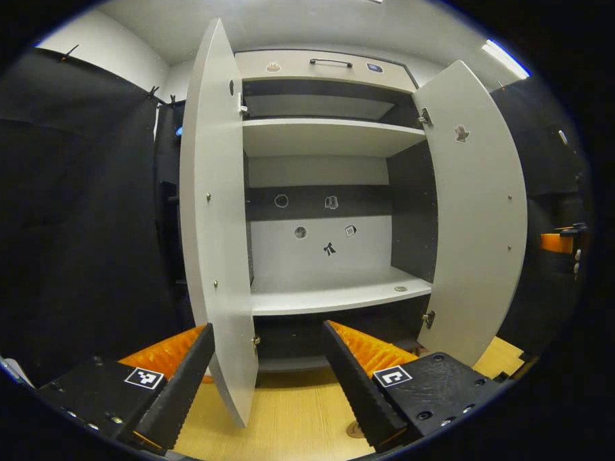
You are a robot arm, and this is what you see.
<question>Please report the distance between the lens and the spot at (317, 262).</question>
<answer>0.730 meters</answer>
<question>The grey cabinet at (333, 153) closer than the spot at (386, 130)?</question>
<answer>no</answer>
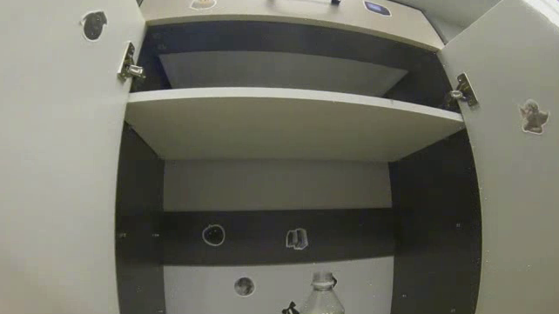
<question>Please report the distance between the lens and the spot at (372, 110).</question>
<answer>0.352 meters</answer>
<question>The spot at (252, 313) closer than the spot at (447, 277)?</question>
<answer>no</answer>
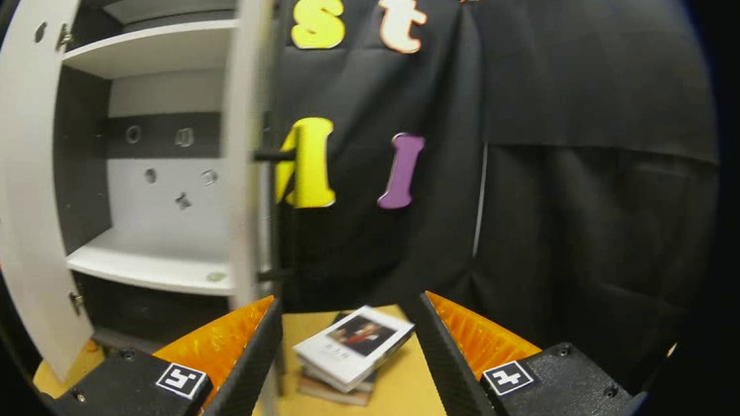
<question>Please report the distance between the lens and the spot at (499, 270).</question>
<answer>1.045 meters</answer>
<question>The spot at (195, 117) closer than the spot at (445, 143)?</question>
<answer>yes</answer>
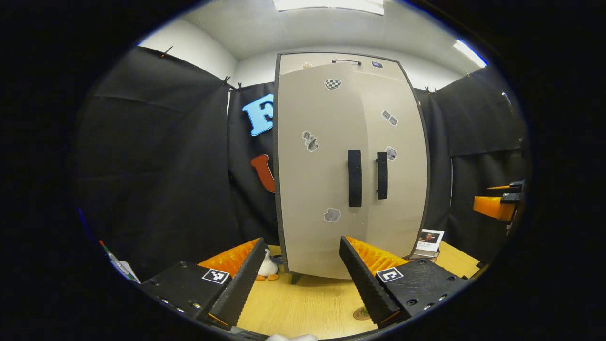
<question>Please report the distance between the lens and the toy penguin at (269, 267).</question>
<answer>0.606 meters</answer>
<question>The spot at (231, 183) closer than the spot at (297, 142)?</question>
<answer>no</answer>
